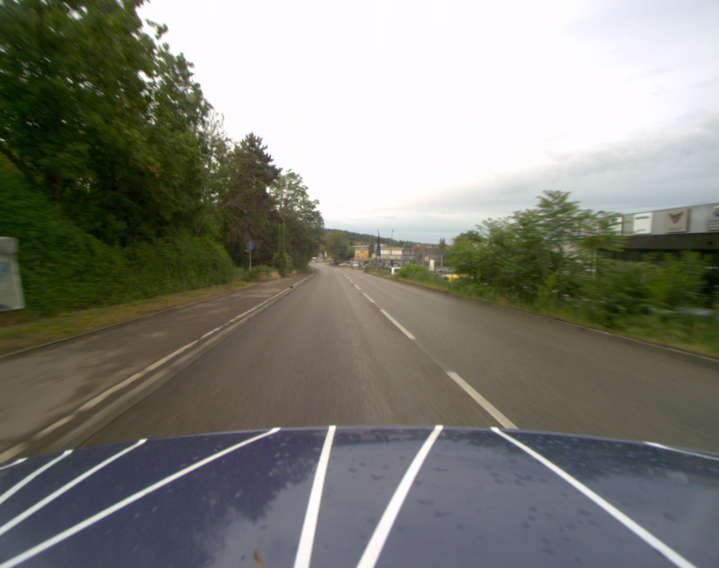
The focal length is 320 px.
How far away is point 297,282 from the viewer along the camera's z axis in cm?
2377

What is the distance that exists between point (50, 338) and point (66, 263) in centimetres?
255

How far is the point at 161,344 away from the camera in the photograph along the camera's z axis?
19.3ft

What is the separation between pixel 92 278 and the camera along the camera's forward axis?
26.1ft

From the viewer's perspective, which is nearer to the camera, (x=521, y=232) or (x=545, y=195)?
(x=545, y=195)

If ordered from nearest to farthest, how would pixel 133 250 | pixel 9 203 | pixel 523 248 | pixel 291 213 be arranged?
pixel 9 203 < pixel 133 250 < pixel 523 248 < pixel 291 213

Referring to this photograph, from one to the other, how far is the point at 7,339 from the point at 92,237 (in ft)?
18.5

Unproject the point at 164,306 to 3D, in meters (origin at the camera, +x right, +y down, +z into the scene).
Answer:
(-6.43, 0.74, 9.86)

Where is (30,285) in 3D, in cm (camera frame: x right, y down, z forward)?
(-697, 4, 609)

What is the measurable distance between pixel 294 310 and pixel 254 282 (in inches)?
525

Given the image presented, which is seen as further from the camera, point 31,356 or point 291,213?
point 291,213

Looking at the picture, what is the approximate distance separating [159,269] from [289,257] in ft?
79.9

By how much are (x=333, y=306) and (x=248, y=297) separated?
4.48m

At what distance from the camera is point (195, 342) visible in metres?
6.17

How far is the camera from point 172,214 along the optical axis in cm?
1060

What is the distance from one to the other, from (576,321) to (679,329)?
2145mm

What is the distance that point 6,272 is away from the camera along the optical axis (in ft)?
18.8

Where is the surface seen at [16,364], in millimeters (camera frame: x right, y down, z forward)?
(-5116, 1198, 4326)

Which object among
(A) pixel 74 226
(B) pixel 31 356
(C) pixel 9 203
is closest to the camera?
(B) pixel 31 356

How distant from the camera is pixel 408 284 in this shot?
2286 cm

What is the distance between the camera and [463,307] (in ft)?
39.1

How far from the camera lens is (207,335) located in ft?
22.1

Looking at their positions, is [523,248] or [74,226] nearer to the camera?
[74,226]
